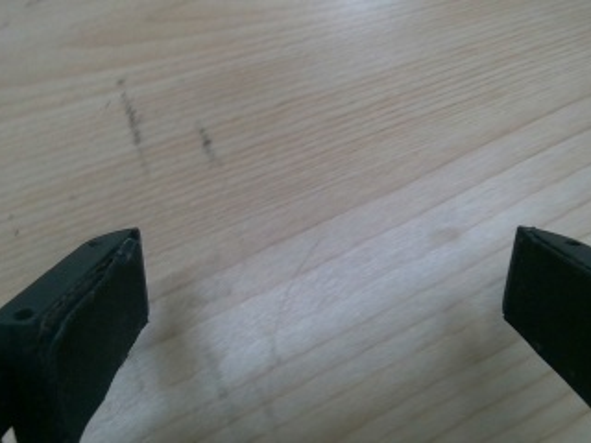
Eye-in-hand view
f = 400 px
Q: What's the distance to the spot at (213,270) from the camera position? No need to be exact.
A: Estimated at 114 millimetres.
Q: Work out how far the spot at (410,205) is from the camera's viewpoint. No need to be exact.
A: It's about 123 millimetres away.
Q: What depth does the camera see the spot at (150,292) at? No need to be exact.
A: The depth is 111 millimetres.
